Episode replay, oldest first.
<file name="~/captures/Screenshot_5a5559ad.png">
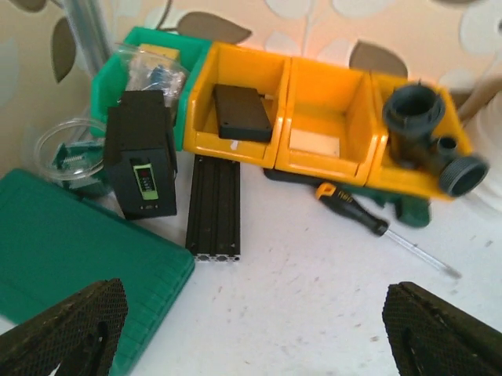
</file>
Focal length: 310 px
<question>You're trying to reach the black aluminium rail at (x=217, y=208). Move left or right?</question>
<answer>left</answer>
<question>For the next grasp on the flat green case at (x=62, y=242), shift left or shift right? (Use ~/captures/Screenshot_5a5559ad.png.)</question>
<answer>left</answer>
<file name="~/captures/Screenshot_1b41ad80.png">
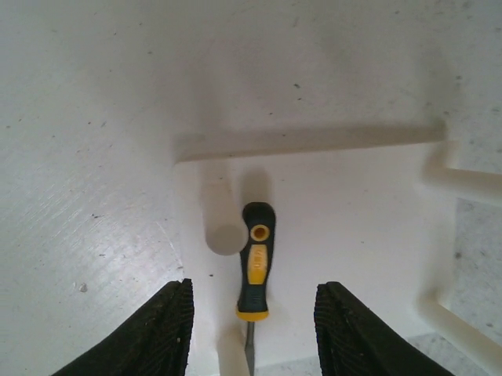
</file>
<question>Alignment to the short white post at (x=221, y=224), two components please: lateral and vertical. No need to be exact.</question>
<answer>12 mm left and 19 mm up</answer>
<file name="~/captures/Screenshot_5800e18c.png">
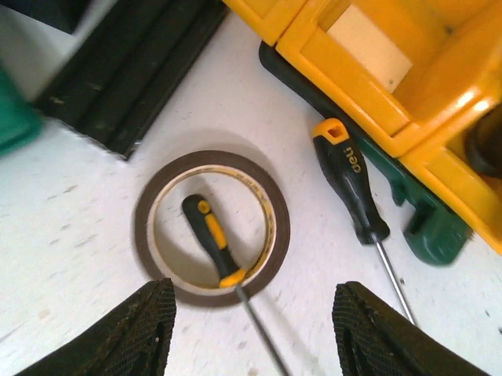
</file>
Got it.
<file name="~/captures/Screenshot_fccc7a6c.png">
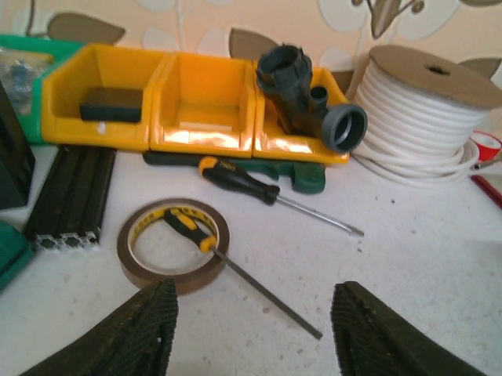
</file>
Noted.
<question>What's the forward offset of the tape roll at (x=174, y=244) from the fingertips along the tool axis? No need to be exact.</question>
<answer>170 mm</answer>
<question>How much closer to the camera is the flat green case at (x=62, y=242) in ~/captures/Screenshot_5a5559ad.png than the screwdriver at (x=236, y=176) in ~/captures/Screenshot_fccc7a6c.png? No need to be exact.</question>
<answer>56 mm</answer>
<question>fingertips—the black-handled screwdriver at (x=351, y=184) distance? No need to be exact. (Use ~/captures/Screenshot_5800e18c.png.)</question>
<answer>140 mm</answer>
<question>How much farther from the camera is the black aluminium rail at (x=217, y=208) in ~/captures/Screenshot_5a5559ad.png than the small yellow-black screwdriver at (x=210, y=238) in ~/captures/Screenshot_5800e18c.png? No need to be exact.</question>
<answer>172 mm</answer>
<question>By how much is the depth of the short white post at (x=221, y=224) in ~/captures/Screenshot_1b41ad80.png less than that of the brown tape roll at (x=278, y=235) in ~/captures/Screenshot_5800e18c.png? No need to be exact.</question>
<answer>100 mm</answer>
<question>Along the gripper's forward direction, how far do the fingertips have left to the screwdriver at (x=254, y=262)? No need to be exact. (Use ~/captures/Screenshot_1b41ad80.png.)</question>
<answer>41 mm</answer>
